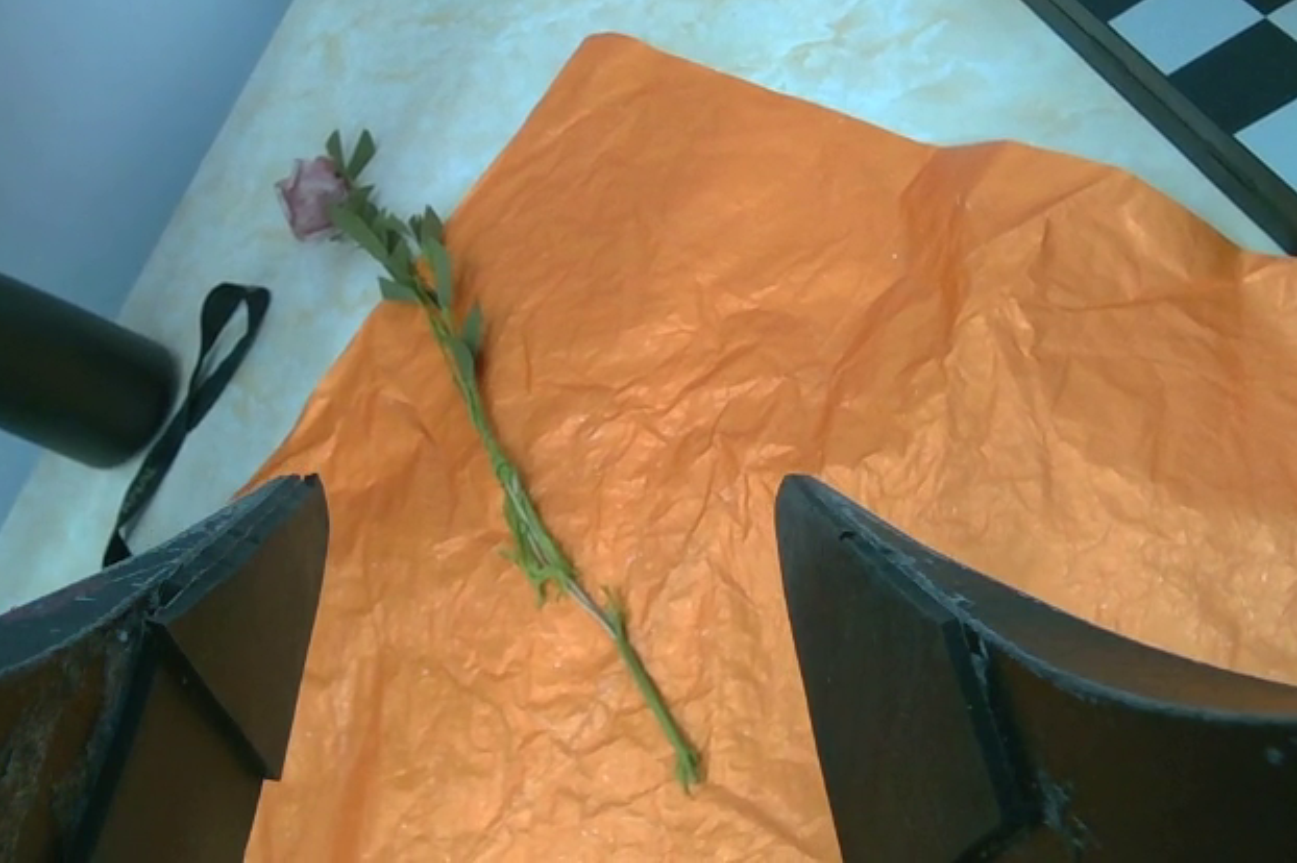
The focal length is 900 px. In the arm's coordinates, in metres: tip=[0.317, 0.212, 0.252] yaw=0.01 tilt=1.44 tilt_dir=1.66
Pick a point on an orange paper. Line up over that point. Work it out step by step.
Orange paper: at (1129, 405)
Where the gripper would land: (879, 720)
Error right in the image ≈ 0.107 m
Error up in the image ≈ 0.090 m
Image right, in the arm's axes = (cos(yaw), sin(yaw)) = (cos(0.01), sin(0.01)) = (1.000, 0.010)
Image up, in the arm's axes = (-sin(yaw), cos(yaw)) = (-0.010, 1.000)
Move = error right × image right + error up × image up = 0.107 × (1.000, 0.010) + 0.090 × (-0.010, 1.000) = (0.106, 0.091) m
Goal = tip + move = (0.317, 0.212) + (0.106, 0.091) = (0.423, 0.303) m
Length of the move = √(0.106² + 0.091²) = 0.140 m
Lined up before moving (within 0.02 m)? 0.140 ≥ 0.02, so no
